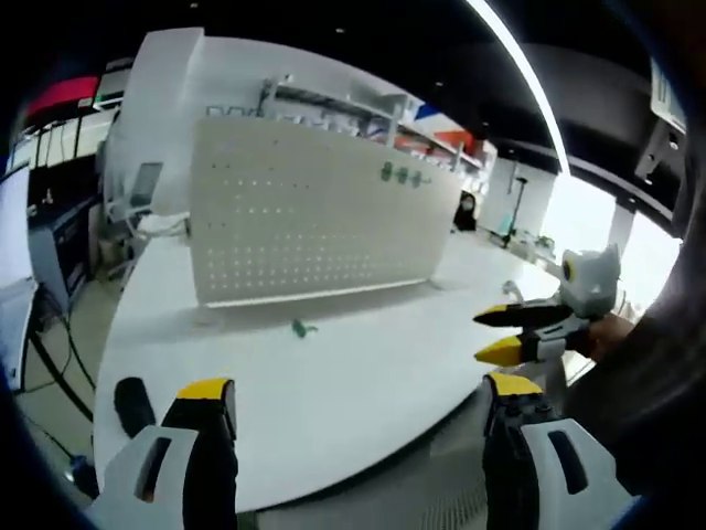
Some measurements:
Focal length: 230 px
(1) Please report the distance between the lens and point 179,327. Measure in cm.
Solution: 33.9
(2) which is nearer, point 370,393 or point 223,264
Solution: point 370,393
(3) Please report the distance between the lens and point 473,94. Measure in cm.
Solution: 240.0
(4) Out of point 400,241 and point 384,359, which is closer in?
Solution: point 384,359
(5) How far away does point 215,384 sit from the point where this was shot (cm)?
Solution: 8.5
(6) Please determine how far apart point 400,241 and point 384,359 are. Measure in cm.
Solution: 33.0
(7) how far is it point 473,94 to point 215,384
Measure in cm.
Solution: 394.2
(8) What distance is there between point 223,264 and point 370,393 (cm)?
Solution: 34.9
